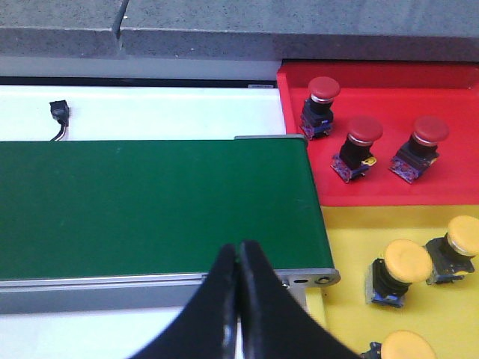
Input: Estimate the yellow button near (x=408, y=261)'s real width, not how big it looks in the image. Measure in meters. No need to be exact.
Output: About 0.04 m
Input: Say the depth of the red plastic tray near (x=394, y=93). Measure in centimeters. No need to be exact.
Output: About 55 cm
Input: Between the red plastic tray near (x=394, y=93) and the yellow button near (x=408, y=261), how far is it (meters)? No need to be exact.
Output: About 0.33 m
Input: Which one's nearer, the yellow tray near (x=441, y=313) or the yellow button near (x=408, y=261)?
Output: The yellow button
